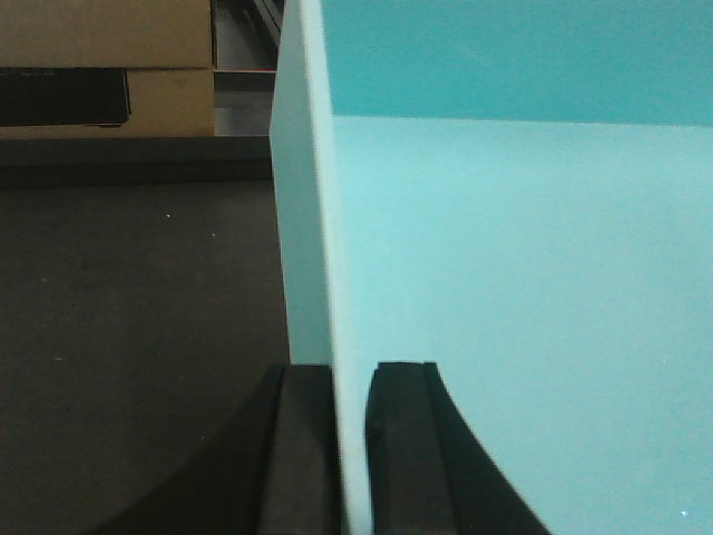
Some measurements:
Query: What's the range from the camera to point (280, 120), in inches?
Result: approximately 7.4 in
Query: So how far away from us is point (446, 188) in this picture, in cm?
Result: approximately 23.4 cm
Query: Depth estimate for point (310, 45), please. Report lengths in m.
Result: approximately 0.125 m
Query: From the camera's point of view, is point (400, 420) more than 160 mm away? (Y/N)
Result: N
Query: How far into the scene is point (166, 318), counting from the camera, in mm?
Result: approximately 629 mm
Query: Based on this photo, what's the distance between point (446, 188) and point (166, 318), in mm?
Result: approximately 478 mm
